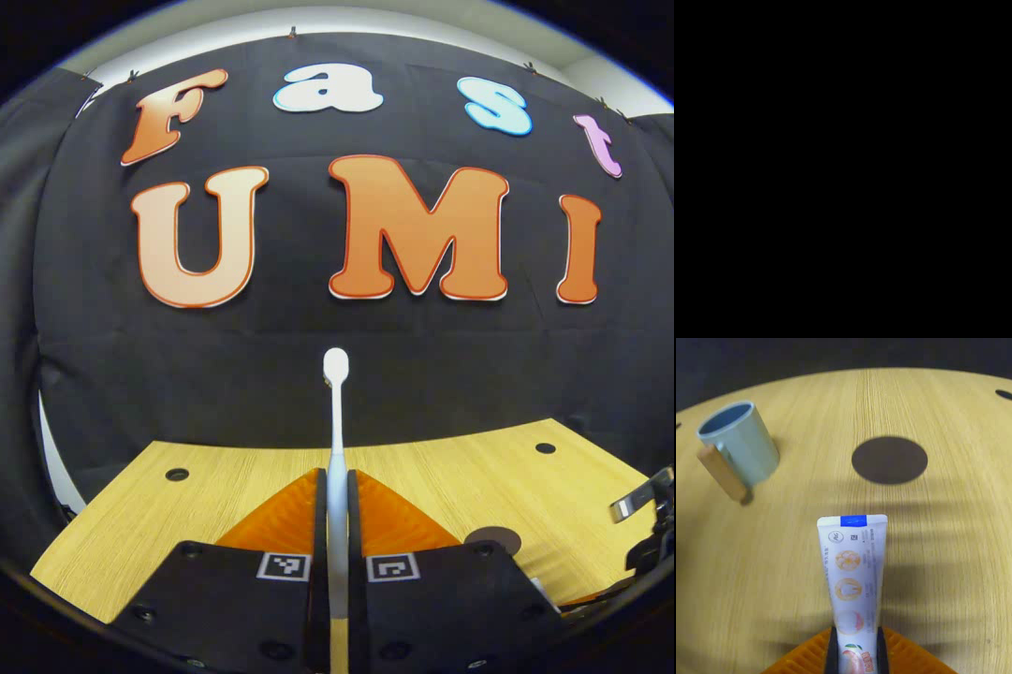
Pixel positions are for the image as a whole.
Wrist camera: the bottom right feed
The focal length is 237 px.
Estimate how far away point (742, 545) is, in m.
0.22
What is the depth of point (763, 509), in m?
0.24
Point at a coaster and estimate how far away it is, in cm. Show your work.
Pixel: (889, 460)
Endpoints: (851, 460), (927, 460)
Span in pixels = 927 − 851 = 76 px
True span ≈ 8.9 cm
Depth = focal length × true span ÷ span in pixels = 237 × 8.9 ÷ 76 = 27.8 cm
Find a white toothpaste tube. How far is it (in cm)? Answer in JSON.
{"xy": [852, 565], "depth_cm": 11.1}
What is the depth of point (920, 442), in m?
0.28
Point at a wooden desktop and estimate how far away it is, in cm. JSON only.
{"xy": [1008, 550], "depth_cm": 18.6}
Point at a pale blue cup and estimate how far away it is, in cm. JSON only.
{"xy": [739, 442], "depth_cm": 21.4}
